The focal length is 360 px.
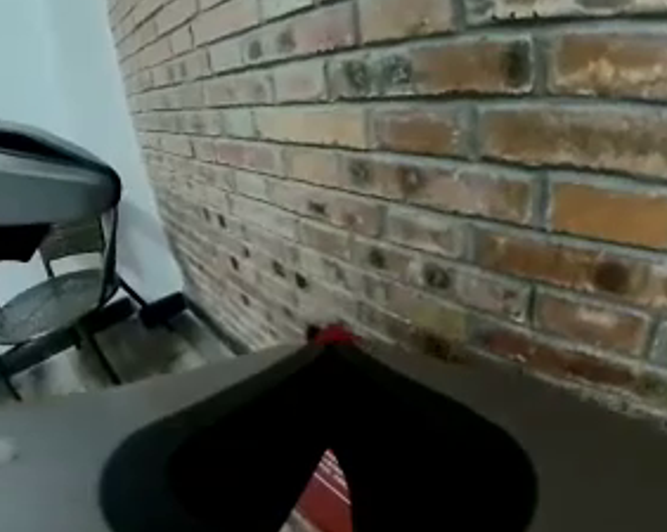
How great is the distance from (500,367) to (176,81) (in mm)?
818

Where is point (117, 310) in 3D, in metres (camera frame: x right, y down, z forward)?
(-0.924, 0.229, 1.441)

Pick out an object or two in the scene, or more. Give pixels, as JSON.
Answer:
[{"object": "box", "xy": [325, 504]}]

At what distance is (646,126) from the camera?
0.646ft

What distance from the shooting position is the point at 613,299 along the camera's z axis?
0.282 m

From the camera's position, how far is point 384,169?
399 millimetres

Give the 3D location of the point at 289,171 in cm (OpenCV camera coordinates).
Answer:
(-6.8, -14.3, 53.2)

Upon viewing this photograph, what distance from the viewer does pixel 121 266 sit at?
1.278 metres

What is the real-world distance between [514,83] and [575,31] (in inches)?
2.58

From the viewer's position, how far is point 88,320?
1.380 meters

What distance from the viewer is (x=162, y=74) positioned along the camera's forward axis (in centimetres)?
73.1

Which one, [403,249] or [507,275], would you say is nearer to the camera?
[507,275]

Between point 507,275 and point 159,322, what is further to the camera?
point 159,322

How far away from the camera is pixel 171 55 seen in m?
0.657

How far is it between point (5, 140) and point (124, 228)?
1216 mm

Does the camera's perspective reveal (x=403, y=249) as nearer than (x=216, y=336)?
Yes

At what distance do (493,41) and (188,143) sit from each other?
72.7 centimetres

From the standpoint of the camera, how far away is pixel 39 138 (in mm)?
176
